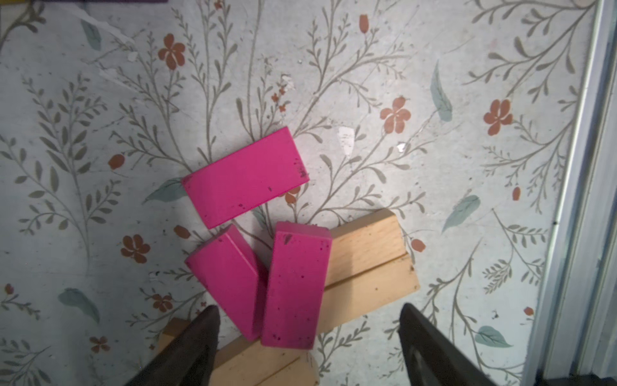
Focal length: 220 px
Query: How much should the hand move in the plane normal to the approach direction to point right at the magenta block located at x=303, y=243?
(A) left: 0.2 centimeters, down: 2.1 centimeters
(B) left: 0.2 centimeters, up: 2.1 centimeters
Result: B
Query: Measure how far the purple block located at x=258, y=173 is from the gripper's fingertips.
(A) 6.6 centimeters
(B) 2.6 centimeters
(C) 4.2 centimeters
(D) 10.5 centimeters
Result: A
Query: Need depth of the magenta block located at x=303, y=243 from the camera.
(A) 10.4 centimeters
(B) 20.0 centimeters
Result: A
